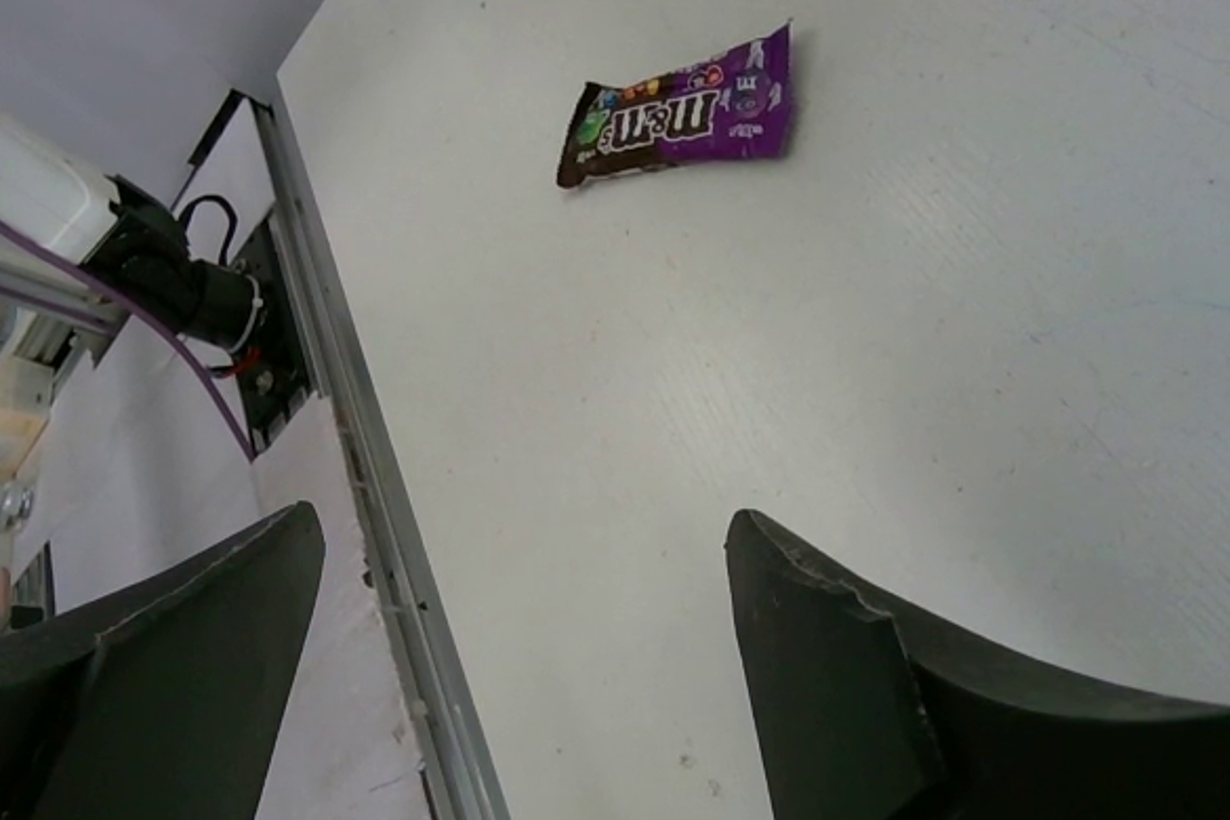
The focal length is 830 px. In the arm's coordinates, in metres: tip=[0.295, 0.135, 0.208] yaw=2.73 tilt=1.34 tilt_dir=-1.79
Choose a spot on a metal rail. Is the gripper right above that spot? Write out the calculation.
Metal rail: pixel (379, 554)
Where the gripper would land: (893, 643)
Error right in the picture: about -0.301 m
Error up in the picture: about 0.080 m
Picture right, in the arm's axes = (cos(yaw), sin(yaw)) = (cos(2.73), sin(2.73)) = (-0.916, 0.400)
Picture up, in the arm's axes = (-sin(yaw), cos(yaw)) = (-0.400, -0.916)
Move = error right * picture right + error up * picture up = -0.301 * (-0.916, 0.400) + 0.080 * (-0.400, -0.916) = (0.244, -0.194) m
Goal = tip + move = (0.295, 0.135) + (0.244, -0.194) = (0.539, -0.059) m
Length of the move = sqrt(0.244^2 + (-0.194)^2) = 0.312 m
Lined up (within 0.02 m)? 0.312 >= 0.02, so no
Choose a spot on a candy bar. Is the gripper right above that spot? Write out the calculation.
Candy bar: pixel (682, 114)
Where the gripper would land: (893, 643)
Error right in the picture: about -0.056 m
Error up in the picture: about 0.254 m
Picture right, in the arm's axes = (cos(yaw), sin(yaw)) = (cos(2.73), sin(2.73)) = (-0.916, 0.400)
Picture up, in the arm's axes = (-sin(yaw), cos(yaw)) = (-0.400, -0.916)
Move = error right * picture right + error up * picture up = -0.056 * (-0.916, 0.400) + 0.254 * (-0.400, -0.916) = (-0.050, -0.255) m
Goal = tip + move = (0.295, 0.135) + (-0.050, -0.255) = (0.245, -0.120) m
Length of the move = sqrt((-0.050)^2 + (-0.255)^2) = 0.260 m
Lined up (within 0.02 m)? 0.260 >= 0.02, so no
